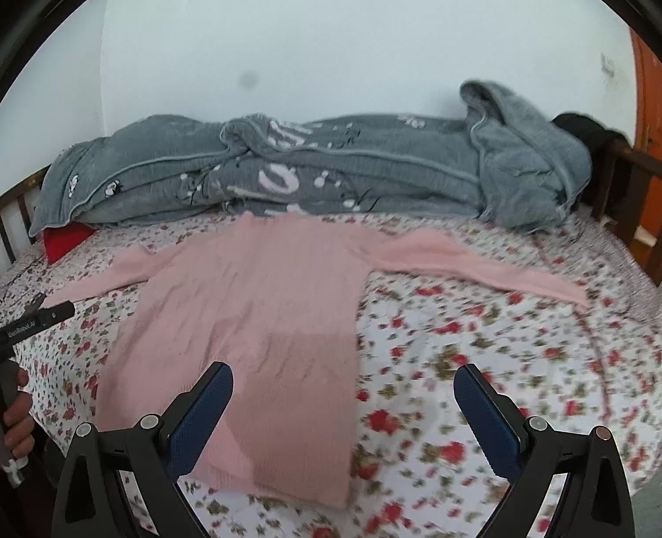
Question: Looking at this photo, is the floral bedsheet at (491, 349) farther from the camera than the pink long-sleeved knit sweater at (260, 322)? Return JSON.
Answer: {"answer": false}

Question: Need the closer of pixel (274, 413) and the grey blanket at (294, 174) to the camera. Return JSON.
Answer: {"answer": "pixel (274, 413)"}

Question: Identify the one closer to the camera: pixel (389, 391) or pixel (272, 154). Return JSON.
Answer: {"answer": "pixel (389, 391)"}

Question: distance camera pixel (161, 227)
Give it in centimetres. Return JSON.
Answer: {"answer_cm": 62.9}

